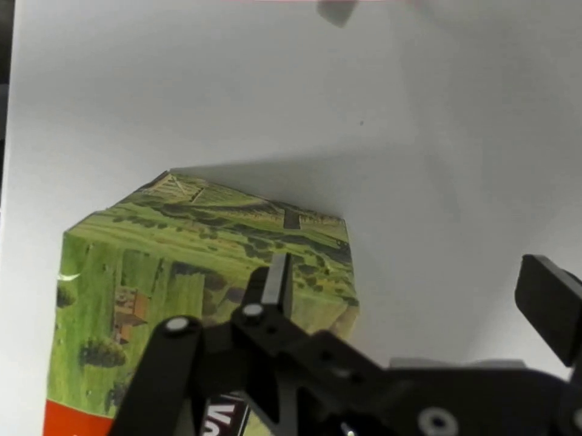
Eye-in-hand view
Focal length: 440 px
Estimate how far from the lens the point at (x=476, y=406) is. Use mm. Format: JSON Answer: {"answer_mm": 77}
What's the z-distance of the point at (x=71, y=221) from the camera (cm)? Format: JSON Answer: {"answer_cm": 32.8}
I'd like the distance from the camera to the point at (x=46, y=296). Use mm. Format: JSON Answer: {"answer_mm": 351}
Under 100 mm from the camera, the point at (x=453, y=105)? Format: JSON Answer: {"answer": false}
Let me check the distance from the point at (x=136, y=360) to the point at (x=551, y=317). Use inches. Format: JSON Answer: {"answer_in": 6.8}
